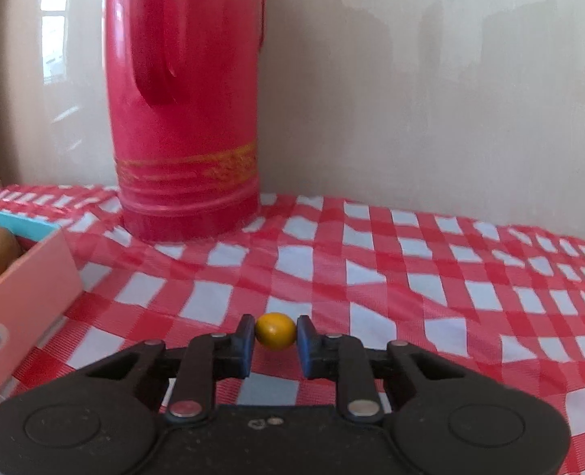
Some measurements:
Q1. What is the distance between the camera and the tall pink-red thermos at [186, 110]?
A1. I'd say 201 mm.

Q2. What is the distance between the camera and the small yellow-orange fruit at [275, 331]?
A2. I'd say 126 mm.

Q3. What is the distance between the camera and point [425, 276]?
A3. I'd say 229 mm.

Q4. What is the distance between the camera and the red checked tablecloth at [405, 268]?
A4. I'd say 238 mm.

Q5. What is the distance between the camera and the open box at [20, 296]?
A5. I'd say 125 mm.

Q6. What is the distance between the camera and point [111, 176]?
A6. I'd say 401 mm.

